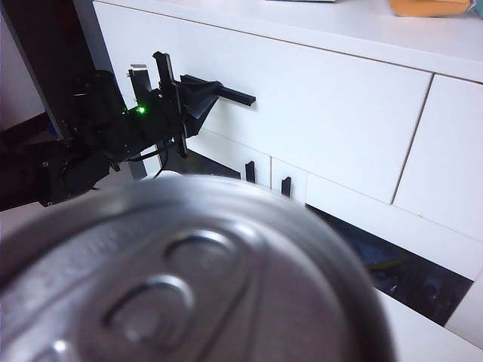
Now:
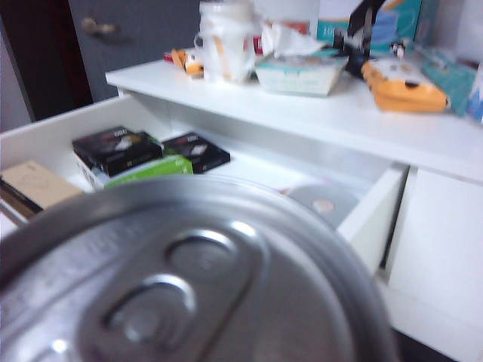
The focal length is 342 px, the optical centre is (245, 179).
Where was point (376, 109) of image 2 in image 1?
[389, 14]
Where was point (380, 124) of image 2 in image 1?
[395, 29]
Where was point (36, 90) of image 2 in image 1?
[24, 24]
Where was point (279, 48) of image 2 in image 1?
out of view
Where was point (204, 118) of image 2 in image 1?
hidden
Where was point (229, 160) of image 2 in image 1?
hidden
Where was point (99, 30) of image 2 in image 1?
out of view
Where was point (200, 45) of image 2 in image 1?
out of view
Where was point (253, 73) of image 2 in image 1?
out of view
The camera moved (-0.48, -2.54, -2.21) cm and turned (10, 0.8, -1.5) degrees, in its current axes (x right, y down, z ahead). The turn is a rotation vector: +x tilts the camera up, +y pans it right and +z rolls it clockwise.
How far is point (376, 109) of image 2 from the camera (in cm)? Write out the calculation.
Match in image 1: (389, 14)
Lens distortion: small
Corrected for the turn = (389, 14) rotated by (-10, -0.8, 1.5) degrees = (378, 87)
Shift in y = 87 - 109 = -22 px
Pixels from centre = 87 - 179 = -92 px
Depth = (focal length × move down - pixels from centre × move ahead) / shift = (342 × (-2.54) - (-92) × (-2.21)) / (-22) = (-868.68 - 203.32) / (-22) = -1072 / (-22) = 48.7 cm
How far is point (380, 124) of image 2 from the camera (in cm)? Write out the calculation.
Match in image 1: (395, 29)
Lens distortion: small
Corrected for the turn = (395, 29) rotated by (-10, -0.8, 1.5) degrees = (384, 100)
Shift in y = 100 - 124 = -24 px
Pixels from centre = 100 - 179 = -79 px
Depth = (focal length × move down - pixels from centre × move ahead) / shift = (342 × (-2.54) - (-79) × (-2.21)) / (-24) = (-868.68 - 174.59) / (-24) = -1043.27 / (-24) = 43.5 cm
